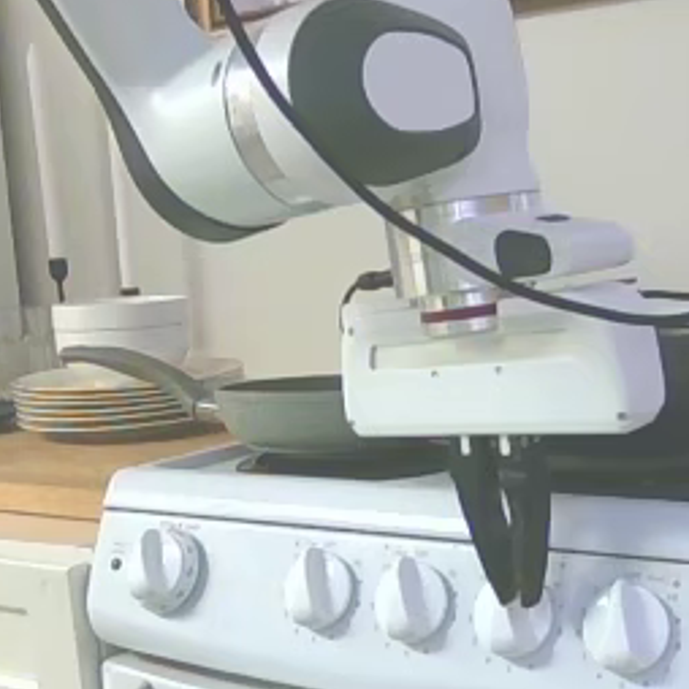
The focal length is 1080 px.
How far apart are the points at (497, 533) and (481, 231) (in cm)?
17.1
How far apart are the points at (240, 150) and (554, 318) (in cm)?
17.1
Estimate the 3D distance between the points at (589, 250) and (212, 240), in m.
0.201
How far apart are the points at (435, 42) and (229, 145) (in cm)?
10.5
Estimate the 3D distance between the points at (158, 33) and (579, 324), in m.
0.253
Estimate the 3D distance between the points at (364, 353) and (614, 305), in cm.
16.8
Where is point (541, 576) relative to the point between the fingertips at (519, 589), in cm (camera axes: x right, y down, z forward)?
1.2, -0.8, -0.3
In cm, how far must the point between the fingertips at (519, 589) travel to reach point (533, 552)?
2.7
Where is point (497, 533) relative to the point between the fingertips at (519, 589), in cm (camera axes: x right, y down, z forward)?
-1.3, -3.3, -0.8
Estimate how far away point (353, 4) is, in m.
0.474
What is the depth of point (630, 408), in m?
0.519
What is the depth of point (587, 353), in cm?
52.8
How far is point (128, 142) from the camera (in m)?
0.544
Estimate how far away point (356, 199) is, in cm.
49.8
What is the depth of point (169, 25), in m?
0.541
